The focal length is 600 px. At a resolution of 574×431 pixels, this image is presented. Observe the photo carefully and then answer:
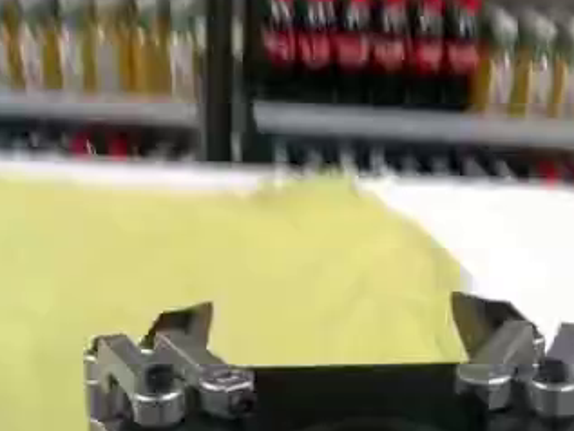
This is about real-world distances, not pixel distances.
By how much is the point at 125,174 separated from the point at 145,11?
23.66 inches

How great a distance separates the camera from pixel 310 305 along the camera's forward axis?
0.369 metres

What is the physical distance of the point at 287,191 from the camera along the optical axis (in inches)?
19.25

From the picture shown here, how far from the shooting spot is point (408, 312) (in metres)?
0.370

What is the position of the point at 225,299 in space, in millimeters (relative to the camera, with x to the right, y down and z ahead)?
(-37, 51, 371)

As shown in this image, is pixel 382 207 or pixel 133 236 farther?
pixel 382 207

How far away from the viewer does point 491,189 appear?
51.1 centimetres

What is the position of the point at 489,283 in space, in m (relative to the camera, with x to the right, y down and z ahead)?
(0.136, 0.045, 0.396)

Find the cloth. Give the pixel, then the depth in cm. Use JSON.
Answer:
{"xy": [100, 296], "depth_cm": 36.7}

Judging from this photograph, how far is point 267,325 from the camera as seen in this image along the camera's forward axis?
1.161 ft

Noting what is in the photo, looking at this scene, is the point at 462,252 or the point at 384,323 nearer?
the point at 384,323

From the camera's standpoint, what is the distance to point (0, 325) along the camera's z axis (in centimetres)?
34.4

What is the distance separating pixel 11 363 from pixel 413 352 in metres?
0.215

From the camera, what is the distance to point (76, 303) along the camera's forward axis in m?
0.362

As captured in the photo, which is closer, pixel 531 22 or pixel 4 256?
pixel 4 256

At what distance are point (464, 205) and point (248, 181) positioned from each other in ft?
0.585

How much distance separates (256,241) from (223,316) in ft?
0.262

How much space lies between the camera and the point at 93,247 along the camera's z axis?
409 mm
